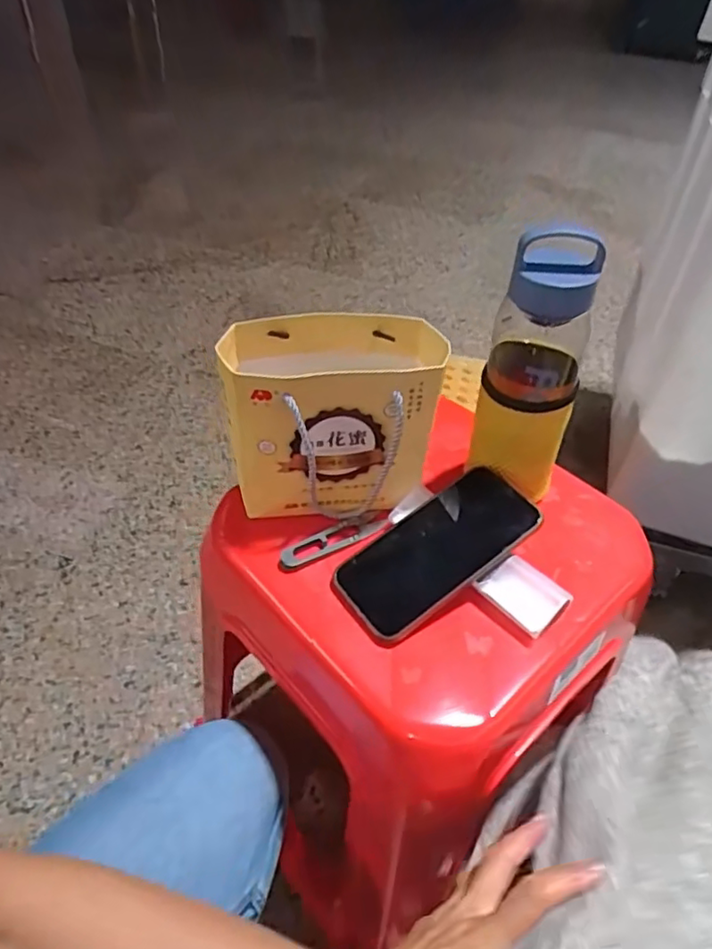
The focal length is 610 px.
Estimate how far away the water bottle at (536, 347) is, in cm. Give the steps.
Edge pixels: (570, 225), (507, 482)
Physical size ≈ 20.9 cm
Apparent size = √((570 − 507)² + (482 − 225)²) = 265 px
Depth = focal length × physical size / apparent size = 610 × 20.9 / 265 = 48.1 cm
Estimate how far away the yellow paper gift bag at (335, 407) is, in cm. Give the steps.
Edge pixels: (214, 352), (450, 352)
Physical size ≈ 19.6 cm
Apparent size = 450 − 214 = 236 px
Depth = focal length × physical size / apparent size = 610 × 19.6 / 236 = 50.7 cm
